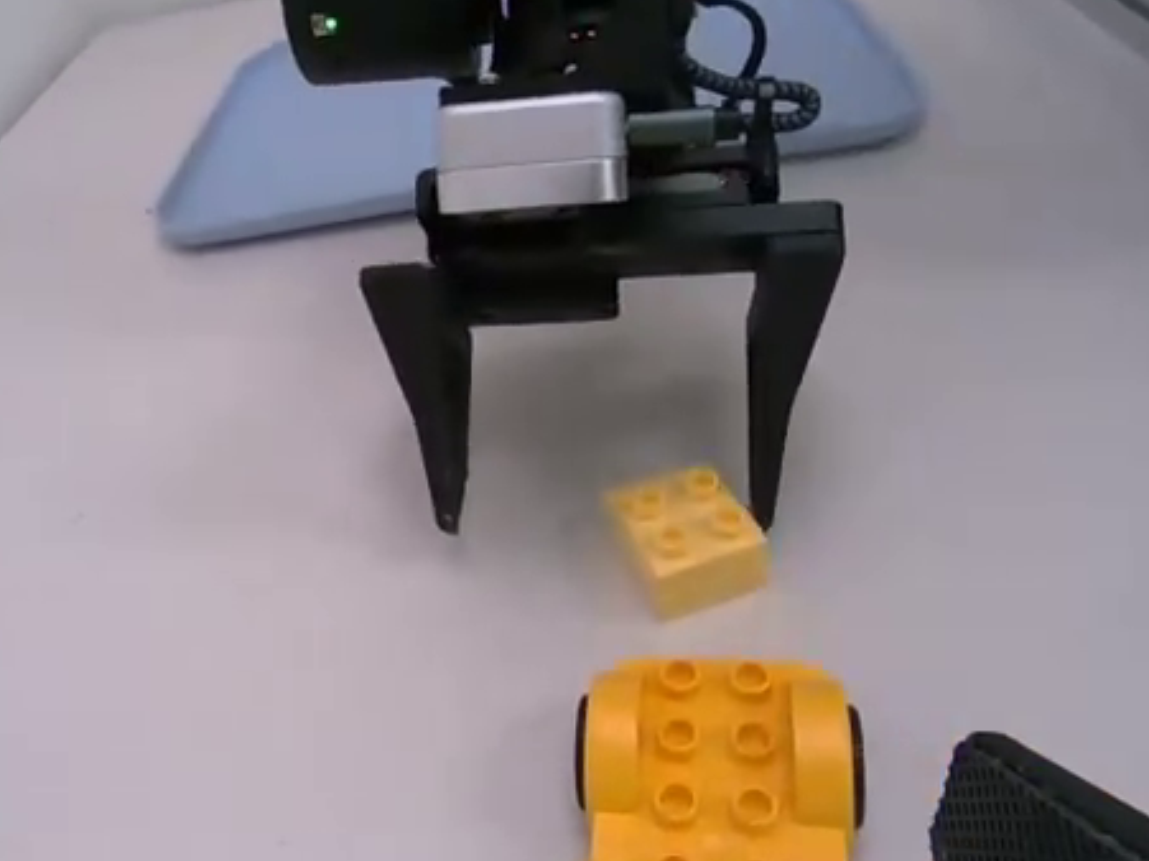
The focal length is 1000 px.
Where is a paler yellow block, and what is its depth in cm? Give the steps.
Position in the image: (694, 541)
Opposite edges: (667, 475), (717, 600)
Apparent size = √((717 - 667)² + (600 - 475)²) = 135 px
True size ≈ 3.9 cm
Distance = focal length · true size / apparent size = 1000 · 3.9 / 135 = 28.9 cm
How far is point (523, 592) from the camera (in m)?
0.292
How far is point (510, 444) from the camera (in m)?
0.344
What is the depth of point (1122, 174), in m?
0.400
